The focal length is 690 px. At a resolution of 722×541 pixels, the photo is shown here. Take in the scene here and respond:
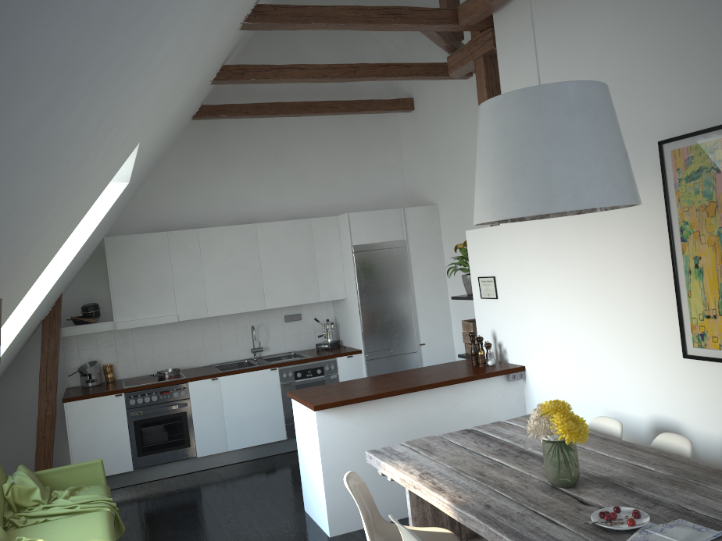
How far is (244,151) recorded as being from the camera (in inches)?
301

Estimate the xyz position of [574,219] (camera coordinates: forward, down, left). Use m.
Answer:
(4.52, -0.33, -1.39)

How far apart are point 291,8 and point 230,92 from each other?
3113 mm

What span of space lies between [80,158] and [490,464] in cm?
238

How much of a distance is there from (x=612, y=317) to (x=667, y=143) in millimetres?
1141

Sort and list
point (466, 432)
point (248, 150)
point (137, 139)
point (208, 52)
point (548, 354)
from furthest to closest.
point (248, 150) > point (548, 354) > point (466, 432) > point (208, 52) > point (137, 139)

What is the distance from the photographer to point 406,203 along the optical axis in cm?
833

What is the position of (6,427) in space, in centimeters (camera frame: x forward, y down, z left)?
(675, 154, 347)

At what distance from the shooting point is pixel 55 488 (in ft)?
16.5

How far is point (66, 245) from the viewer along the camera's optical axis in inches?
185

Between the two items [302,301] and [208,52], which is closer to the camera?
[208,52]

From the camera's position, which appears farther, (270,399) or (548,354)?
(270,399)

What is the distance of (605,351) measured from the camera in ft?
14.4

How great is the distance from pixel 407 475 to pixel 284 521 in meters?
2.09

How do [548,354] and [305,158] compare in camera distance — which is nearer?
[548,354]

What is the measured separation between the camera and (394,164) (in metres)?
8.28

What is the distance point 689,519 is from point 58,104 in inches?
97.1

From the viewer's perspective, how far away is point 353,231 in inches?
286

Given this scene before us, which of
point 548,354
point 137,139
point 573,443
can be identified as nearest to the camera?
point 573,443

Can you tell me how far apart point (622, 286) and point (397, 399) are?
172cm

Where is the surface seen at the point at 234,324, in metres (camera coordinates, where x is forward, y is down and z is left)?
(7.55, 0.59, 1.39)

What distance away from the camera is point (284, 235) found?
7309mm

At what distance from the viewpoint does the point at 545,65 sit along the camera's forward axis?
4613mm
